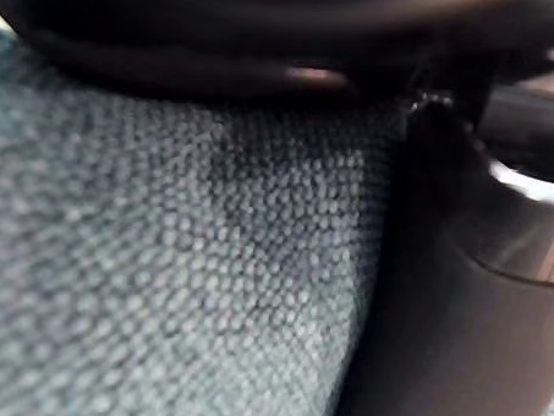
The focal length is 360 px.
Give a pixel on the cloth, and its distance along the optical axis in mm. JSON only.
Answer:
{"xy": [140, 308], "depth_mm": 47}

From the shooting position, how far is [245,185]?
55mm

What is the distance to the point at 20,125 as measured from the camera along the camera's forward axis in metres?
0.05

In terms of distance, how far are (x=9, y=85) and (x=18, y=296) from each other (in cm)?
2.5

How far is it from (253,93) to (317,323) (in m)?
0.04

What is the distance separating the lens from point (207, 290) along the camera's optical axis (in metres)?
0.05

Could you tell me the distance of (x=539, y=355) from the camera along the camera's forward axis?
50 millimetres

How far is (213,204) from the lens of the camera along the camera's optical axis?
0.05 metres

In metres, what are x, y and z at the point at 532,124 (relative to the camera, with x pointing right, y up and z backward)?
(0.038, 0.012, -0.049)

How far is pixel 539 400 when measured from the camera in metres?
0.05

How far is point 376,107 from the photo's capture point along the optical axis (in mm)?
62

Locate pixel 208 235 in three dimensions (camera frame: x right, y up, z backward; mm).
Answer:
(-9, -4, -52)

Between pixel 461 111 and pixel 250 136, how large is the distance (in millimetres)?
33

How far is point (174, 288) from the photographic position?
49 mm
